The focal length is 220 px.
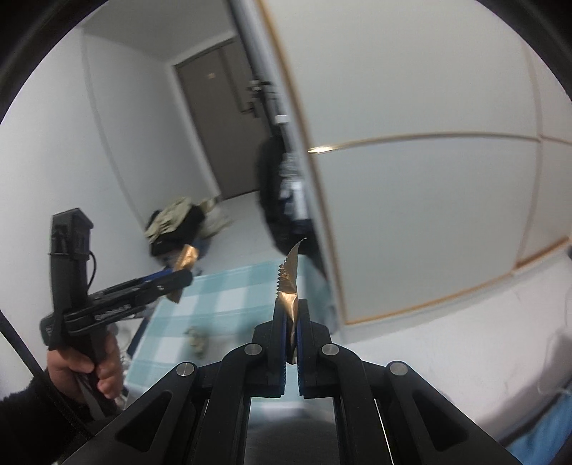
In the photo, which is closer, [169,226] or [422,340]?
[422,340]

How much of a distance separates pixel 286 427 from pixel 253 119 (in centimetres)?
258.5

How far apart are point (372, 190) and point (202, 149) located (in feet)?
8.215

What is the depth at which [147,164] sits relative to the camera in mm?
1455

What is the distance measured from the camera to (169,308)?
532 mm

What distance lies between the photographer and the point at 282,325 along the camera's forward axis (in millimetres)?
93

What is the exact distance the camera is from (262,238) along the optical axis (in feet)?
5.174

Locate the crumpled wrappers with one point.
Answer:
(196, 339)

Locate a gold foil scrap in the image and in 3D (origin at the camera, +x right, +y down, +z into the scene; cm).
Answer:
(290, 271), at (-0.1, 1.2, 11.4)

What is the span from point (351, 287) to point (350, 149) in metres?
0.366

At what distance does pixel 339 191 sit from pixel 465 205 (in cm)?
34.3

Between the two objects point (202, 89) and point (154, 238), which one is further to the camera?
point (202, 89)

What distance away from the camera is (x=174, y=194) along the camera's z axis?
6.010 feet

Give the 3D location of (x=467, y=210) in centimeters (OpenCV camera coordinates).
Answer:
(45.7, -9.7, 43.3)

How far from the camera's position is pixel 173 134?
1.855m

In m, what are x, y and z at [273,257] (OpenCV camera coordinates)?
(-0.114, 0.059, 1.340)

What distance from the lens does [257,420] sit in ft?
0.873

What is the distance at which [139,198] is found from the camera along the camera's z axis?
133.9 cm

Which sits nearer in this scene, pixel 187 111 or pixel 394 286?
pixel 394 286
